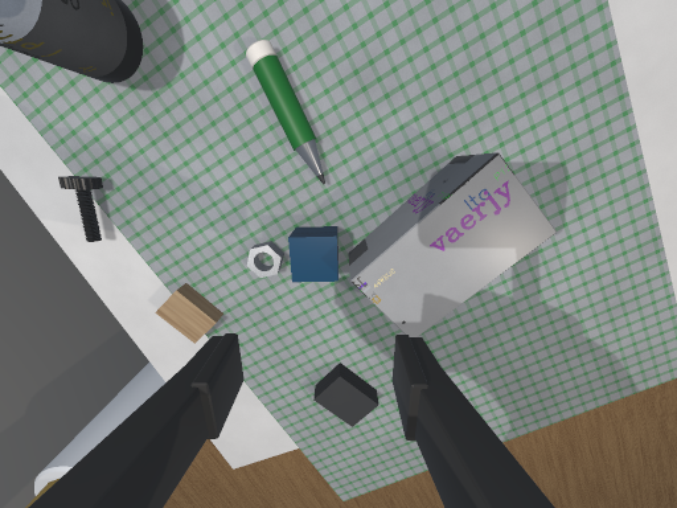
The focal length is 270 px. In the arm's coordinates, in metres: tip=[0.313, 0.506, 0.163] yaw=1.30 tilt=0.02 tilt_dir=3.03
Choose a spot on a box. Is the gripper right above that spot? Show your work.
Box: pixel (448, 242)
Going straight down, the gripper lands at: (328, 274)
Offset right in the picture ≈ 0.075 m
Offset up in the picture ≈ 0.031 m
Picture right, in the arm's axes = (cos(yaw), sin(yaw)) = (cos(1.30), sin(1.30)) = (0.267, 0.964)
Picture up, in the arm's axes = (-sin(yaw), cos(yaw)) = (-0.964, 0.267)
Move = offset right × picture right + offset up × picture up = 0.075 × (0.267, 0.964) + 0.031 × (-0.964, 0.267) = (-0.010, 0.081) m
Goal = tip + move = (0.313, 0.506) + (-0.010, 0.081) = (0.303, 0.587) m
Length of the move = √((-0.010)² + 0.081²) = 0.082 m
Lined up (within 0.02 m)? 0.082 ≥ 0.02, so no
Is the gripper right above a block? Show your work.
Block: pixel (314, 254)
Going straight down, the gripper lands at: (328, 274)
Offset right in the picture ≈ -0.011 m
Offset up in the picture ≈ 0.016 m
Picture right, in the arm's axes = (cos(yaw), sin(yaw)) = (cos(1.30), sin(1.30)) = (0.267, 0.964)
Picture up, in the arm's axes = (-sin(yaw), cos(yaw)) = (-0.964, 0.267)
Move = offset right × picture right + offset up × picture up = -0.011 × (0.267, 0.964) + 0.016 × (-0.964, 0.267) = (-0.018, -0.006) m
Goal = tip + move = (0.313, 0.506) + (-0.018, -0.006) = (0.295, 0.500) m
Length of the move = √((-0.018)² + (-0.006)²) = 0.019 m
Lined up (within 0.02 m)? 0.019 < 0.02, so yes
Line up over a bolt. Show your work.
Bolt: pixel (85, 201)
Going straight down, the gripper lands at: (328, 274)
Offset right in the picture ≈ -0.185 m
Offset up in the picture ≈ 0.051 m
Picture right, in the arm's axes = (cos(yaw), sin(yaw)) = (cos(1.30), sin(1.30)) = (0.267, 0.964)
Picture up, in the arm's axes = (-sin(yaw), cos(yaw)) = (-0.964, 0.267)
Move = offset right × picture right + offset up × picture up = -0.185 × (0.267, 0.964) + 0.051 × (-0.964, 0.267) = (-0.099, -0.165) m
Goal = tip + move = (0.313, 0.506) + (-0.099, -0.165) = (0.214, 0.341) m
Length of the move = √((-0.099)² + (-0.165)²) = 0.192 m
Already lined up (within 0.02 m)? 0.192 ≥ 0.02, so no
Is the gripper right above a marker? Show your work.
Marker: pixel (284, 103)
Going straight down, the gripper lands at: (328, 274)
Offset right in the picture ≈ -0.028 m
Offset up in the picture ≈ 0.116 m
Picture right, in the arm's axes = (cos(yaw), sin(yaw)) = (cos(1.30), sin(1.30)) = (0.267, 0.964)
Picture up, in the arm's axes = (-sin(yaw), cos(yaw)) = (-0.964, 0.267)
Move = offset right × picture right + offset up × picture up = -0.028 × (0.267, 0.964) + 0.116 × (-0.964, 0.267) = (-0.119, 0.004) m
Goal = tip + move = (0.313, 0.506) + (-0.119, 0.004) = (0.194, 0.510) m
Length of the move = √((-0.119)² + 0.004²) = 0.119 m
Lined up (within 0.02 m)? 0.119 ≥ 0.02, so no
